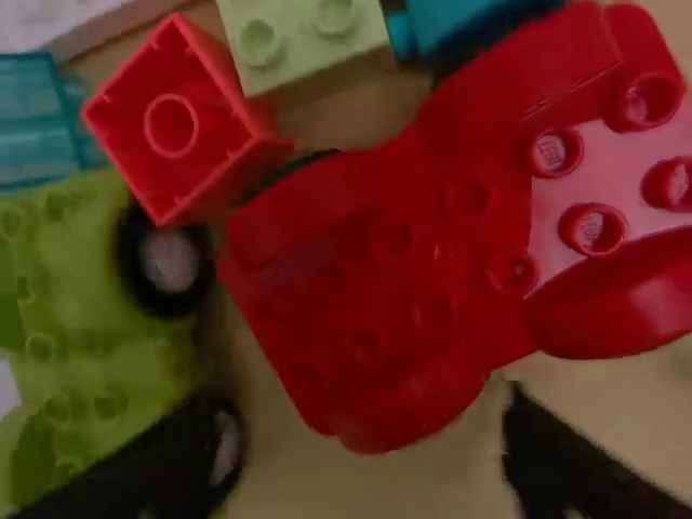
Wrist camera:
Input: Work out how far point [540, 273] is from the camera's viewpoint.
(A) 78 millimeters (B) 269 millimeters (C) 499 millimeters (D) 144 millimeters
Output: A
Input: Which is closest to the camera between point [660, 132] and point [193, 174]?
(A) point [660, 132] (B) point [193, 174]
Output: A
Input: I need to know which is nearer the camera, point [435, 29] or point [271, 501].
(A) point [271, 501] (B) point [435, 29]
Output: B
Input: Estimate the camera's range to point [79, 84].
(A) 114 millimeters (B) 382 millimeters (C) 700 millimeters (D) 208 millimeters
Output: A
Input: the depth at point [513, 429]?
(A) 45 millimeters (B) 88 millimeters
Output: B
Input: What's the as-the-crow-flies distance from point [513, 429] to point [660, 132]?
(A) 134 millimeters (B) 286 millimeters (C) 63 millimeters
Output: C
